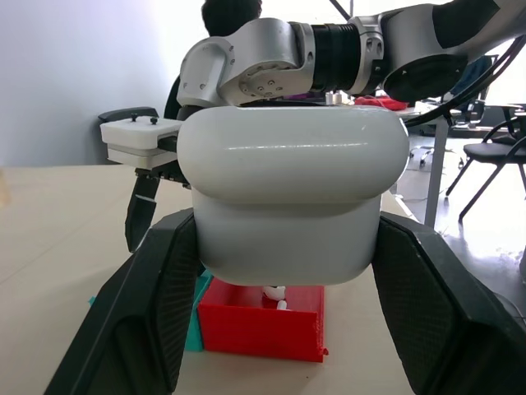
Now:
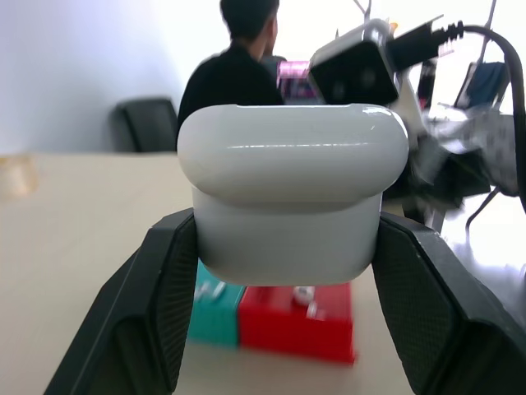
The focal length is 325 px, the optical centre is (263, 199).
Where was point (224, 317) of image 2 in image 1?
hidden
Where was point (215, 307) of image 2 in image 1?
hidden
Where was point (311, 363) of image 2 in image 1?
[278, 364]
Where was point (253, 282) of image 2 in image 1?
on the gripper
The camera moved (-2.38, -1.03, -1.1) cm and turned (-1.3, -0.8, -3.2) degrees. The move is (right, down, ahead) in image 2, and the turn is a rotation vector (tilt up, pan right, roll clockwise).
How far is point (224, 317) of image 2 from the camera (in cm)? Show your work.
Match in image 1: hidden, so can't triangulate
Estimated depth: about 21.6 cm
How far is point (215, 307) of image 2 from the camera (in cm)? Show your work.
Match in image 1: hidden, so can't triangulate
Estimated depth: about 21.6 cm
